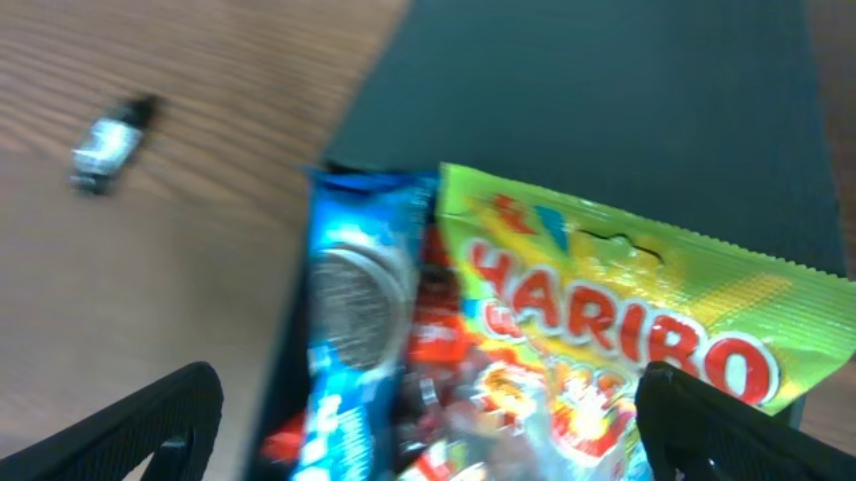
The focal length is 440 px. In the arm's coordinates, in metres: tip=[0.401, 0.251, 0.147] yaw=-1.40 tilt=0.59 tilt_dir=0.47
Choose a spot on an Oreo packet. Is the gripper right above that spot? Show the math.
Oreo packet: at (369, 206)
Where the gripper would land: (468, 346)
Offset right in the picture ≈ -0.031 m
Offset up in the picture ≈ 0.055 m
Picture right, in the arm's axes = (cos(yaw), sin(yaw)) = (cos(-1.40), sin(-1.40)) = (0.170, -0.985)
Picture up, in the arm's axes = (-sin(yaw), cos(yaw)) = (0.985, 0.170)
Move = offset right × picture right + offset up × picture up = -0.031 × (0.170, -0.985) + 0.055 × (0.985, 0.170) = (0.049, 0.040) m
New position = tip + move = (0.401, 0.251) + (0.049, 0.040) = (0.450, 0.291) m
Length of the move = √(0.049² + 0.040²) = 0.063 m
Lined up (within 0.02 m)? 0.063 ≥ 0.02, so no
